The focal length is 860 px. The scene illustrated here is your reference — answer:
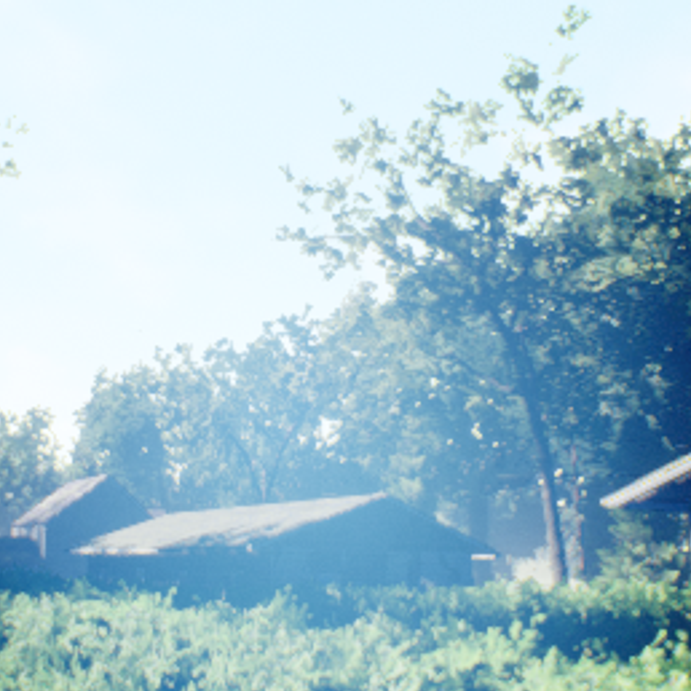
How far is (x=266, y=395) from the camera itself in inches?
2385

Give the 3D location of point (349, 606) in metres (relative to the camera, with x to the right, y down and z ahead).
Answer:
(-0.03, 7.60, 25.12)

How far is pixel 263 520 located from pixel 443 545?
7.75 m

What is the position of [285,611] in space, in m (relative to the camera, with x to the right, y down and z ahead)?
(-0.79, 3.27, 10.49)

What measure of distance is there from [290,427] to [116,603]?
53.3 m

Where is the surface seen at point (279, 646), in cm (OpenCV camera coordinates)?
(-68, 294, 835)

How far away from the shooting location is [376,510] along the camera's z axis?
35.8m

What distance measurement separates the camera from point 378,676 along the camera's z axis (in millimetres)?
6845

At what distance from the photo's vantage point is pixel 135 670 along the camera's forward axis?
1009cm

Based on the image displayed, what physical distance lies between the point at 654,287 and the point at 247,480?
35757mm

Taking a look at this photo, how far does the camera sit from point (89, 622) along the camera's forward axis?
11.7 metres

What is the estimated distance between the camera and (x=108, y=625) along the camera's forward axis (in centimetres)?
1185

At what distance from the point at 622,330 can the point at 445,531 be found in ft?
118

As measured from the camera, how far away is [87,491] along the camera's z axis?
237 ft

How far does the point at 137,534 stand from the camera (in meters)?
45.3

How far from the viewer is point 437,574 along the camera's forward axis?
37016 mm
